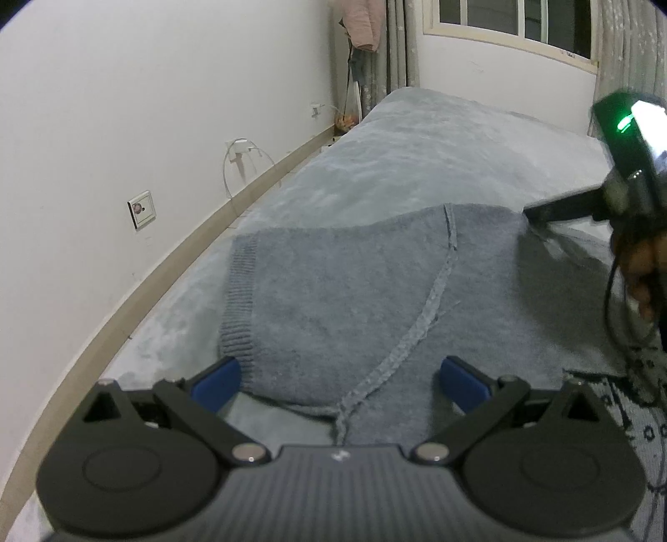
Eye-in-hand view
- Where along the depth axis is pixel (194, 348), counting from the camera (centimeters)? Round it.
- 16 cm
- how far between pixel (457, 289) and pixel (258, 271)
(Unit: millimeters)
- 135 mm
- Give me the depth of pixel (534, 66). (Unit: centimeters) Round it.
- 150 cm
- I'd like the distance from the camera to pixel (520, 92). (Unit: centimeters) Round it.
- 166 cm
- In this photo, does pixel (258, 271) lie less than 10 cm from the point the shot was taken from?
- no
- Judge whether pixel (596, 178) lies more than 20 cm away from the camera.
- yes
